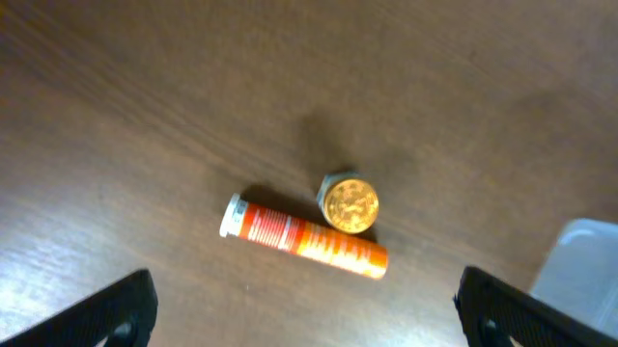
Does point (68, 280) lie beyond 600 mm of the camera? Yes or no?
no

Depth reading at point (201, 223)? Report lengths in mm.
around 271 mm

What distance separates point (113, 148) from point (444, 210)? Report lengths in mm.
around 293 mm

Point (113, 148) — depth? Report lengths in mm.
around 261 mm

Estimate how far from the lens point (469, 142) is. Report lengths in mm.
around 279 mm

